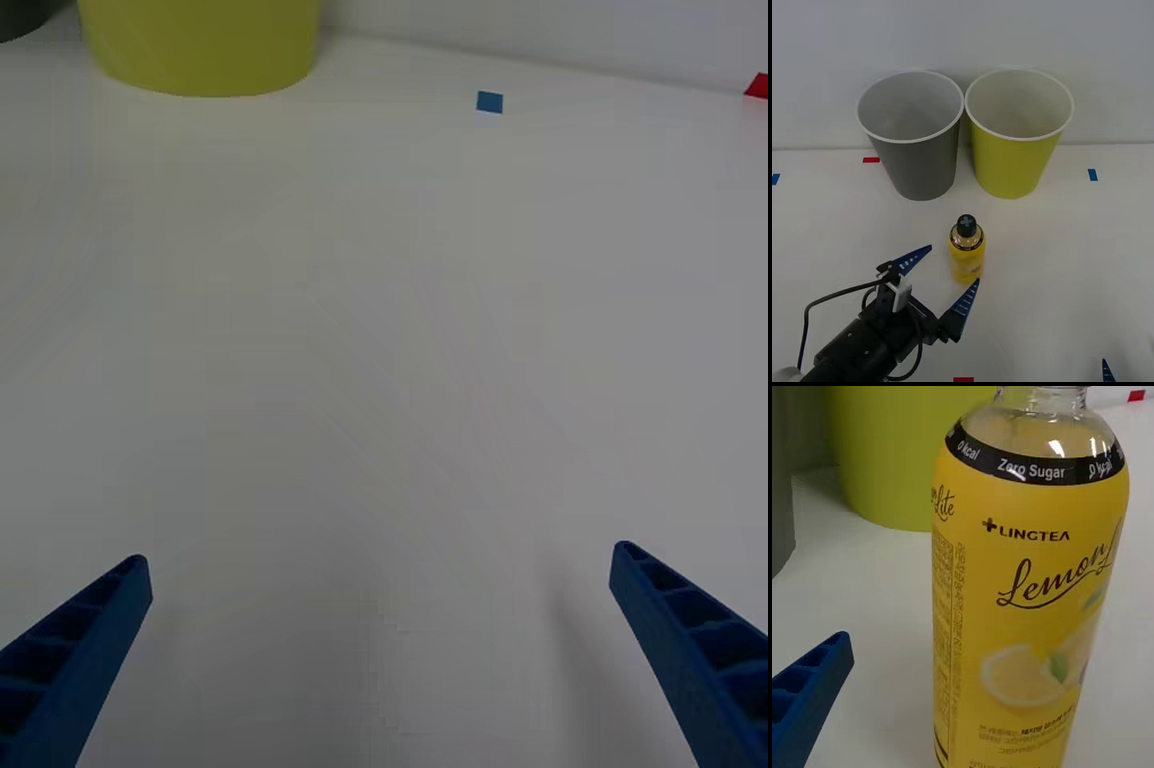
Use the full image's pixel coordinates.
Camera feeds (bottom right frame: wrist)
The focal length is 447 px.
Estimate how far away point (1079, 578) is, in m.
0.130
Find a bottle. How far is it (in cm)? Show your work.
Location: (1034, 591)
Opposite edges: (932, 545), (1118, 545)
Size in the image = 1118 - 932 = 186 px
True size ≈ 5.8 cm
Depth = focal length × true size / size in the image = 447 × 5.8 / 186 = 13.9 cm
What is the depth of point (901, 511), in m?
0.362
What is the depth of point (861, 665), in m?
0.254
